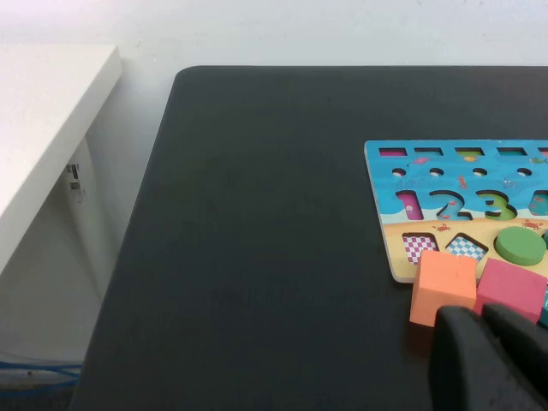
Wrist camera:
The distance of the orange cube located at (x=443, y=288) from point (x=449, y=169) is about 179 mm.
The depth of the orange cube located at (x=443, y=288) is 326 mm.
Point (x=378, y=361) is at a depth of 317 mm.
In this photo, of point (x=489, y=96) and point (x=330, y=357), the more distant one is point (x=489, y=96).
